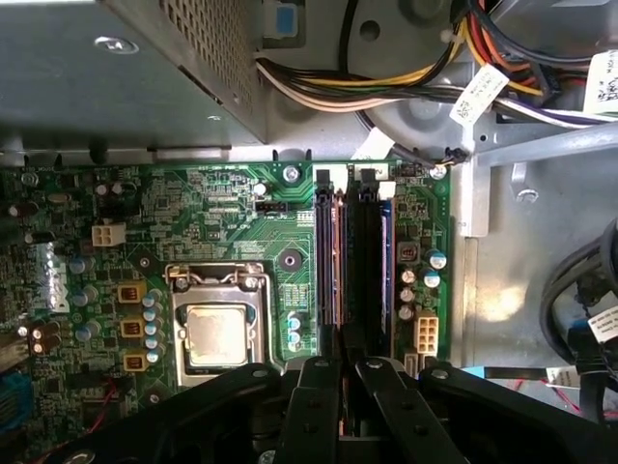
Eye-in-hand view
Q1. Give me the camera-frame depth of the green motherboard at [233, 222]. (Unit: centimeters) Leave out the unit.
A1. 19.3

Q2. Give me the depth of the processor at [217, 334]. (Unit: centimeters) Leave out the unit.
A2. 19.5

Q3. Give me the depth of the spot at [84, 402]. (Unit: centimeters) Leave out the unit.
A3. 20.5

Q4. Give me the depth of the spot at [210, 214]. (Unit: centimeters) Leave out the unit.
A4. 19.2

